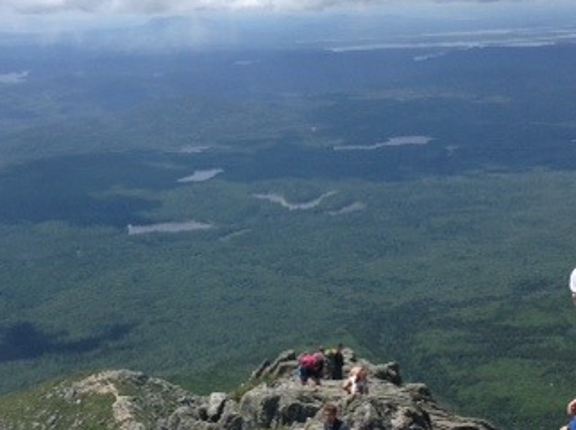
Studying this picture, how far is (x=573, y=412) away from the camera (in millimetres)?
16052

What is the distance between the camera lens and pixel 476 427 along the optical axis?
4554 centimetres

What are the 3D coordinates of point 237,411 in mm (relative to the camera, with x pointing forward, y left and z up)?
(55686, 3182, -12293)

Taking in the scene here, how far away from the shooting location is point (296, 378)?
190 ft

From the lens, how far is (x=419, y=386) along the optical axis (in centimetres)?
5864

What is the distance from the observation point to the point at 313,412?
48257mm

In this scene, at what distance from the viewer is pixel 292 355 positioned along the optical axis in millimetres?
78043

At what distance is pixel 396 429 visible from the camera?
41498 mm

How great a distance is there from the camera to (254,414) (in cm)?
5040

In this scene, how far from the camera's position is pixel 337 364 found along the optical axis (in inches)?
2375
